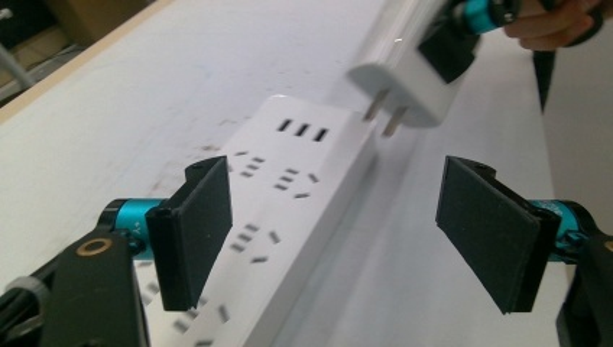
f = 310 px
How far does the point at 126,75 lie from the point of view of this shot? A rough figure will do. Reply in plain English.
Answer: Measured from the camera, the point at 126,75 is 368 millimeters away.
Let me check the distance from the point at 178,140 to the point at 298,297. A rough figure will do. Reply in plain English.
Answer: The vector from the point at 178,140 to the point at 298,297 has a length of 176 millimeters.
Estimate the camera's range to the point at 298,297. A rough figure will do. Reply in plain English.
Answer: The point at 298,297 is at a depth of 170 millimeters.
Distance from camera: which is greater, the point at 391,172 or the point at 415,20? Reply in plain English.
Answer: In this photo, of the point at 391,172 and the point at 415,20, the more distant one is the point at 391,172.
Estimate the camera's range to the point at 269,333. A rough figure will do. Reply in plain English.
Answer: The scene depth at the point at 269,333 is 150 millimeters.
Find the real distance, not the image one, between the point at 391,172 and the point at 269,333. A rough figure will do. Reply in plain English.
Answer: The point at 269,333 lies at a distance from the point at 391,172 of about 126 millimeters.
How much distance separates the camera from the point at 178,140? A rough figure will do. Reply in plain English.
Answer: The point at 178,140 lies at roughly 272 millimeters from the camera.
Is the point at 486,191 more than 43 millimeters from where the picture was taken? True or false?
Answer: true
